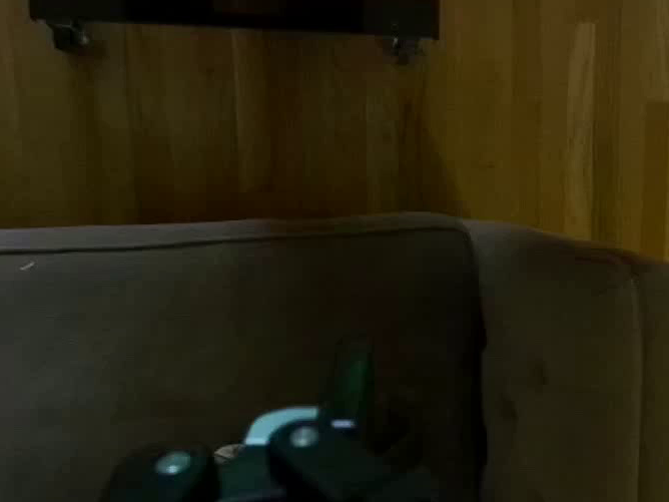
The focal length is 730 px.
How far does the camera sit from the surface at <15, 494>? Roughly is fine. Answer: approximately 916 millimeters
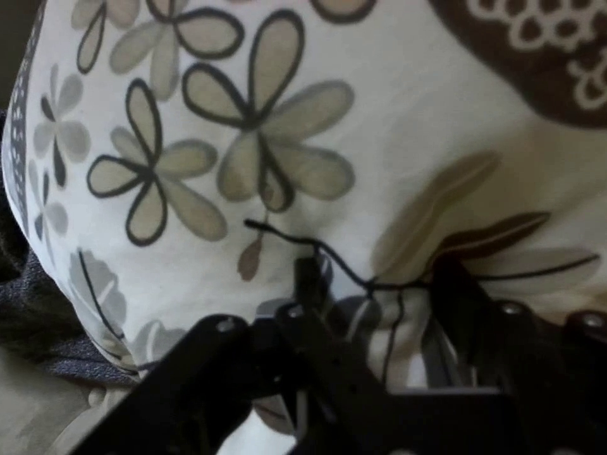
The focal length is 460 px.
How far does the camera sit from the surface at <191, 285>? Roughly is fine. Answer: approximately 168 millimeters
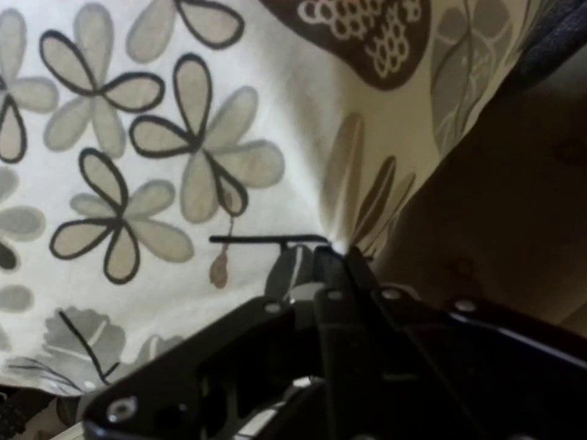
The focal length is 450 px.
How far does the camera sit from the surface at <517, 173>? Roughly is fine. Answer: approximately 511 millimeters
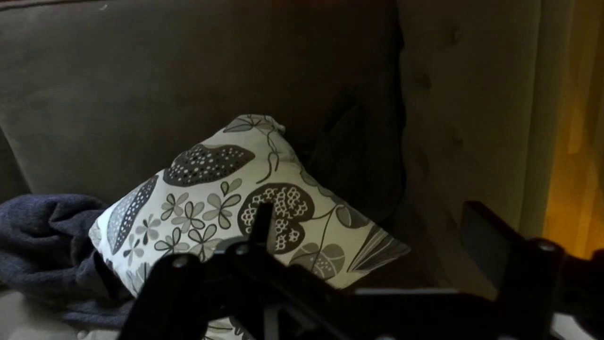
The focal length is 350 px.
How far does the camera sit from the surface at <159, 19>? Roughly is fine. Answer: approximately 626 millimeters
